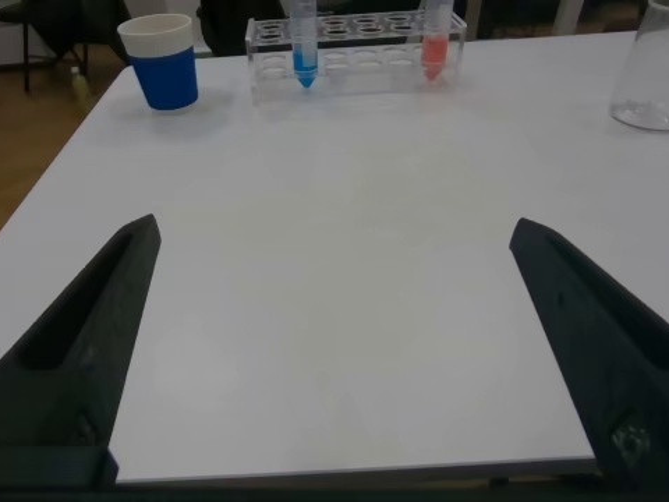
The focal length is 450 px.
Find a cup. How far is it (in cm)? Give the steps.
Location: (158, 35)
Opposite edges: (131, 64), (194, 59)
Size in pixels = sqrt((194 - 131)**2 + (64 - 59)**2) = 63 px
Physical size ~ 6.5 cm
Distance from the camera = focal length * physical size / size in pixels = 450 * 6.5 / 63 = 46.4 cm
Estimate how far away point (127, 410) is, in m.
0.245
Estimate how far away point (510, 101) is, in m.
0.493
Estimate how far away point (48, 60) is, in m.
2.742
